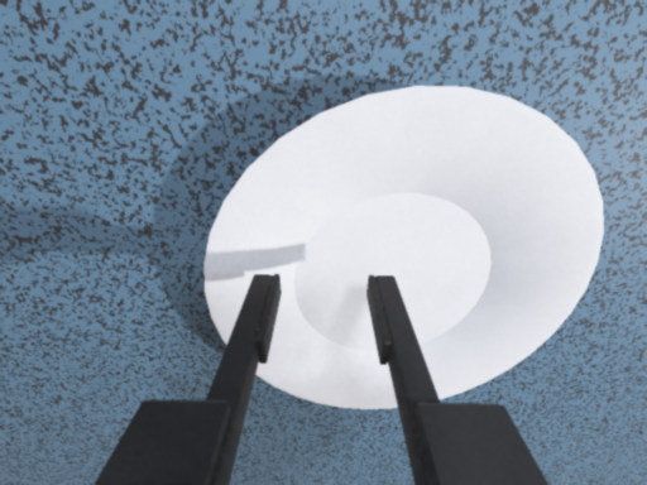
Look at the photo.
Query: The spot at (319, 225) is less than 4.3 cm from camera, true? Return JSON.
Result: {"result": false}
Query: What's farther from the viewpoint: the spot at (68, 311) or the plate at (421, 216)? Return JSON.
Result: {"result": "spot at (68, 311)"}
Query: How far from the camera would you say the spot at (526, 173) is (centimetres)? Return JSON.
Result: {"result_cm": 8.9}
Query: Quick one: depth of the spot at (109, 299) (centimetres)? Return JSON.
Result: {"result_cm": 12.6}
